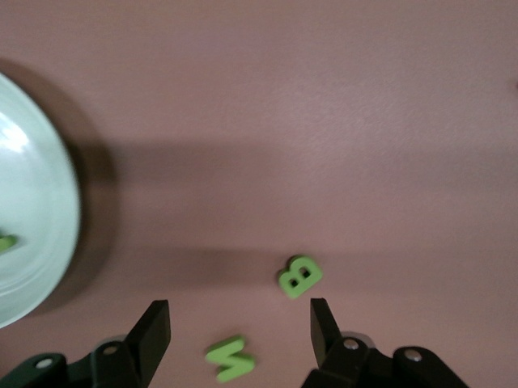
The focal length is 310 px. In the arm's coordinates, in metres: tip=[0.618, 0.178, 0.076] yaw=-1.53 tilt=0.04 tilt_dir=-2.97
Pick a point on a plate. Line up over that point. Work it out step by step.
Plate: at (40, 210)
Where the gripper would land: (245, 256)
Offset right in the image ≈ -0.150 m
Offset up in the image ≈ 0.039 m
Image right, in the arm's axes = (cos(yaw), sin(yaw)) = (cos(-1.53), sin(-1.53)) = (0.041, -0.999)
Image up, in the arm's axes = (-sin(yaw), cos(yaw)) = (0.999, 0.041)
Move = offset right × image right + offset up × image up = -0.150 × (0.041, -0.999) + 0.039 × (0.999, 0.041) = (0.033, 0.151) m
Target = tip + move = (0.618, 0.178) + (0.033, 0.151) = (0.651, 0.329) m
Distance to move = √(0.033² + 0.151²) = 0.155 m
Lined up before the move (within 0.02 m)? 0.155 ≥ 0.02, so no
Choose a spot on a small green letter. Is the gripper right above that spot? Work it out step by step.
Small green letter: at (303, 274)
Where the gripper would land: (245, 256)
Offset right in the image ≈ 0.044 m
Offset up in the image ≈ -0.015 m
Image right, in the arm's axes = (cos(yaw), sin(yaw)) = (cos(-1.53), sin(-1.53)) = (0.041, -0.999)
Image up, in the arm's axes = (-sin(yaw), cos(yaw)) = (0.999, 0.041)
Move = offset right × image right + offset up × image up = 0.044 × (0.041, -0.999) + (-0.015) × (0.999, 0.041) = (-0.013, -0.045) m
Target = tip + move = (0.618, 0.178) + (-0.013, -0.045) = (0.605, 0.133) m
Distance to move = √((-0.013)² + (-0.045)²) = 0.047 m
Lined up (within 0.02 m)? 0.047 ≥ 0.02, so no
